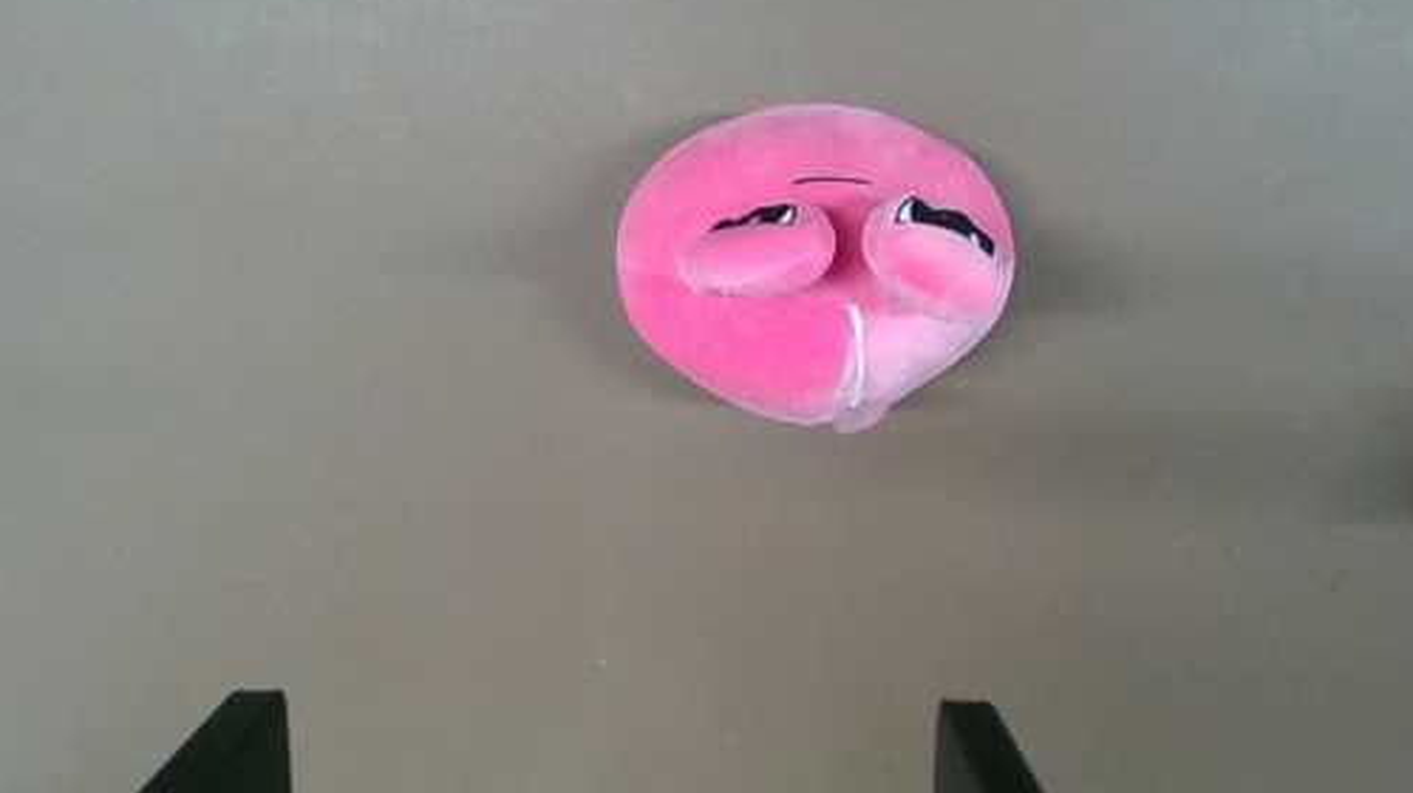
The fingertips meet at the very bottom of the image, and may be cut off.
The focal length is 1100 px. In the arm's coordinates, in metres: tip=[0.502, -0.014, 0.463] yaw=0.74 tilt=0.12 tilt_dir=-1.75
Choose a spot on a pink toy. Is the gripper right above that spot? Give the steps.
Pink toy: pixel (816, 256)
Going straight down, the gripper lands at: (729, 372)
Offset right in the image ≈ 0.038 m
Offset up in the image ≈ 0.058 m
Image right, in the arm's axes = (cos(yaw), sin(yaw)) = (cos(0.74), sin(0.74)) = (0.738, 0.674)
Image up, in the arm's axes = (-sin(yaw), cos(yaw)) = (-0.674, 0.738)
Move = offset right × image right + offset up × image up = 0.038 × (0.738, 0.674) + 0.058 × (-0.674, 0.738) = (-0.011, 0.068) m
Goal = tip + move = (0.502, -0.014) + (-0.011, 0.068) = (0.491, 0.054) m
Distance to move = √((-0.011)² + 0.068²) = 0.069 m
Lined up (within 0.02 m)? 0.069 ≥ 0.02, so no
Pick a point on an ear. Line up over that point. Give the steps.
Ear: pixel (751, 256)
Going straight down, the gripper lands at: (729, 372)
Offset right in the image ≈ 0.012 m
Offset up in the image ≈ 0.058 m
Image right, in the arm's axes = (cos(yaw), sin(yaw)) = (cos(0.74), sin(0.74)) = (0.738, 0.674)
Image up, in the arm's axes = (-sin(yaw), cos(yaw)) = (-0.674, 0.738)
Move = offset right × image right + offset up × image up = 0.012 × (0.738, 0.674) + 0.058 × (-0.674, 0.738) = (-0.030, 0.051) m
Goal = tip + move = (0.502, -0.014) + (-0.030, 0.051) = (0.472, 0.037) m
Distance to move = √((-0.030)² + 0.051²) = 0.059 m
Already lined up (within 0.02 m)? 0.059 ≥ 0.02, so no
